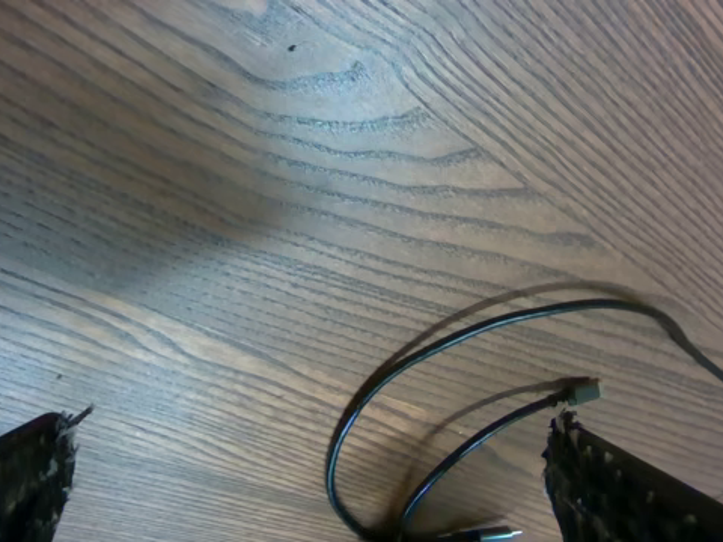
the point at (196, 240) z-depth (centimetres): 18.2
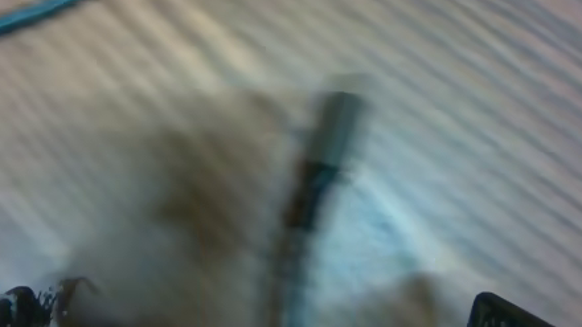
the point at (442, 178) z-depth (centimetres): 11.9
